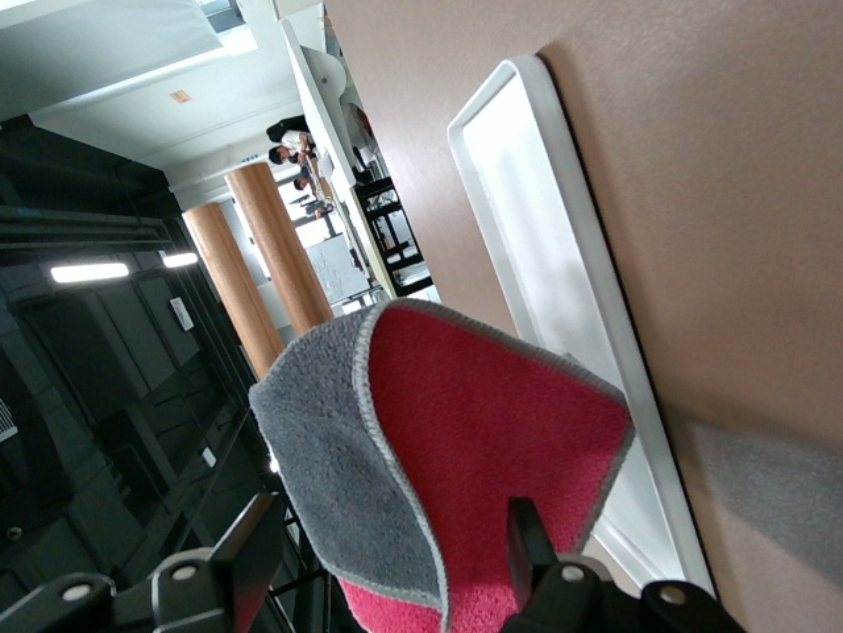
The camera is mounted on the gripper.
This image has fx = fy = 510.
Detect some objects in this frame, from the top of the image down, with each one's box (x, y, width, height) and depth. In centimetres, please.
1. white rectangular tray: [448, 55, 265, 536]; 19.7 cm
2. wooden column: [225, 162, 108, 173]; 16.5 cm
3. wooden column: [183, 203, 100, 175]; 15.8 cm

